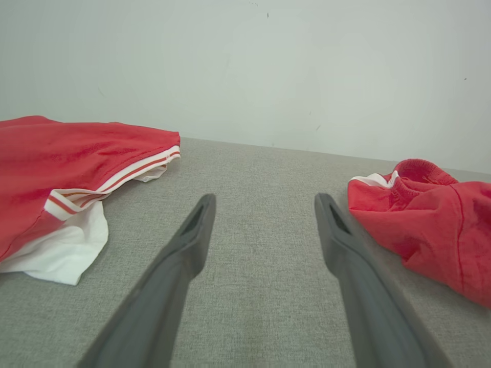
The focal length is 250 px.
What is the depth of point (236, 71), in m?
0.61
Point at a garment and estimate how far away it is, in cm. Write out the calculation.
Pixel: (478, 234)
Opposite edges: (436, 280), (485, 183)
Span in pixels = sqrt((485 - 436)^2 + (280 - 183)^2) = 109 px
Physical span: about 8.9 cm
Distance = focal length * physical span / span in pixels = 250 * 8.9 / 109 = 20.4 cm
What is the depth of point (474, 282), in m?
0.19
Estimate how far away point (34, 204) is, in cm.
19.9
